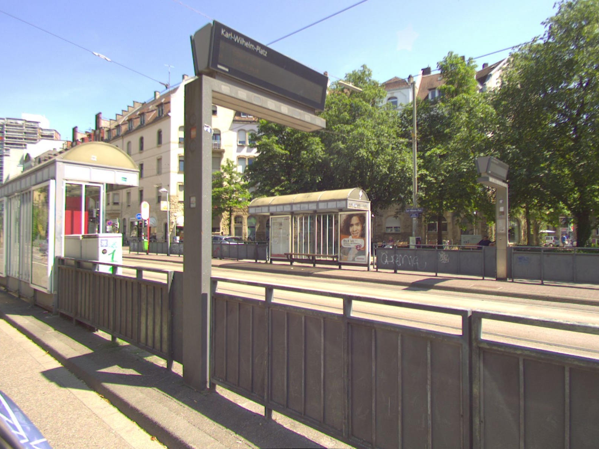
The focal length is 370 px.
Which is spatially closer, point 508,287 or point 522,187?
point 508,287

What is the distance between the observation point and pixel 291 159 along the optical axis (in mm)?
30996

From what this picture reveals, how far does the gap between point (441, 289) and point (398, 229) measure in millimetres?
34243

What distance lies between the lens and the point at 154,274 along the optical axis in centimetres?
1440

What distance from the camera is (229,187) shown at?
4088cm

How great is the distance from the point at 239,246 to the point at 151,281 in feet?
21.9

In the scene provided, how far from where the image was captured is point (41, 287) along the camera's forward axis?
21.2ft

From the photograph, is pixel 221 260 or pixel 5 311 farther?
pixel 221 260

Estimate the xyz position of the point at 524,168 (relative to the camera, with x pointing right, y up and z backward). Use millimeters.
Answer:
(10048, 2409, -16566)

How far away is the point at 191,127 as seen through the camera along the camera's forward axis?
10.9 feet

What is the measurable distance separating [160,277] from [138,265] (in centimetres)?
956

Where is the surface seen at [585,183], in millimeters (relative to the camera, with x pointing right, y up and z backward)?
(14832, 2063, -19197)

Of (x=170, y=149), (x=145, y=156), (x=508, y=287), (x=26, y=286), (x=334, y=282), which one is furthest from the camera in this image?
(x=145, y=156)

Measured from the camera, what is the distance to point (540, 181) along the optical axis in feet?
62.8

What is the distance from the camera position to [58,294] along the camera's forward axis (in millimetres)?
6173

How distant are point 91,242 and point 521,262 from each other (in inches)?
401

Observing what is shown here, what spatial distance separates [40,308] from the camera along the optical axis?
682 cm

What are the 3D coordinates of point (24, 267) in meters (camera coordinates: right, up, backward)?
(-5.67, -0.86, -7.78)

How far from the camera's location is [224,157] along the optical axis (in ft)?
150

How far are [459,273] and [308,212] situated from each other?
641 cm

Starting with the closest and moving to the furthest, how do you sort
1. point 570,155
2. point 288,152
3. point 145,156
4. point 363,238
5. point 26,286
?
1. point 26,286
2. point 363,238
3. point 570,155
4. point 288,152
5. point 145,156

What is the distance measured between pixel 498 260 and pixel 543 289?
1.89 metres

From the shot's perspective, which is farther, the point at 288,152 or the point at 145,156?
the point at 145,156
